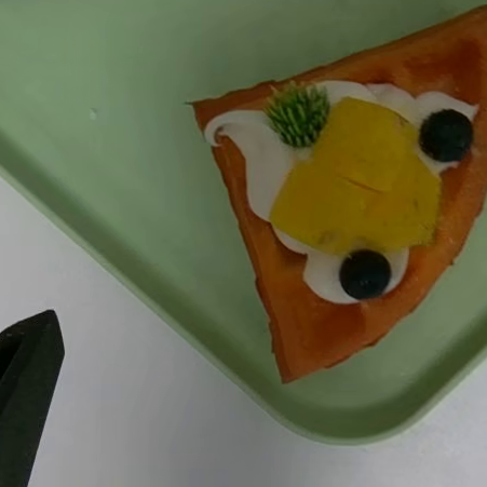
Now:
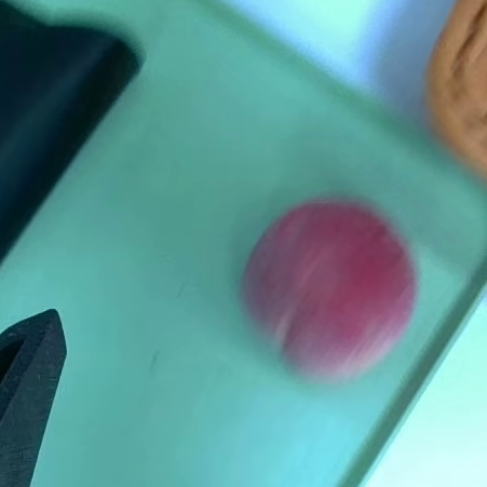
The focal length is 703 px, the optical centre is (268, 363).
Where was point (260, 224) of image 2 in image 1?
out of view
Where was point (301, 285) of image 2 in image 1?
out of view
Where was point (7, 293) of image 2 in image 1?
out of view
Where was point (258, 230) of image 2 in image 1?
out of view
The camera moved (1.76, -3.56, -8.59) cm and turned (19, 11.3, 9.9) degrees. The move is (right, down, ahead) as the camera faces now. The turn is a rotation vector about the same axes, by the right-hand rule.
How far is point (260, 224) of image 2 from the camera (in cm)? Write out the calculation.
Same point in image 1: out of view, so can't triangulate
Depth by eye ~ 32.3 cm
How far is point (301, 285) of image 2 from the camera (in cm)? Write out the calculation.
Same point in image 1: out of view, so can't triangulate
Depth by eye ~ 25.8 cm
